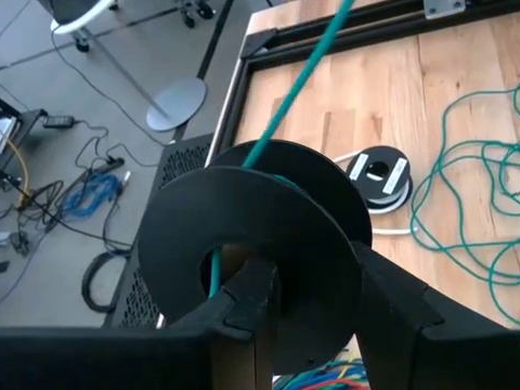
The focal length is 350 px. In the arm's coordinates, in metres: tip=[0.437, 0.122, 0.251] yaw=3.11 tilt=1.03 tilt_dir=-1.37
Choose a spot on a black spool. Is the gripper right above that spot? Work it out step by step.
Black spool: pixel (260, 234)
Spot straight below the gripper: (317, 259)
Error right in the picture ≈ -0.007 m
Error up in the picture ≈ -0.003 m
Picture right, in the arm's axes = (cos(yaw), sin(yaw)) = (cos(3.11), sin(3.11)) = (-1.000, 0.032)
Picture up, in the arm's axes = (-sin(yaw), cos(yaw)) = (-0.032, -1.000)
Move = error right × picture right + error up × picture up = -0.007 × (-1.000, 0.032) + (-0.003) × (-0.032, -1.000) = (0.007, 0.003) m
Goal = tip + move = (0.437, 0.122) + (0.007, 0.003) = (0.444, 0.125) m
Distance to move = √(0.007² + 0.003²) = 0.008 m
Lined up (within 0.02 m)? 0.008 < 0.02, so yes
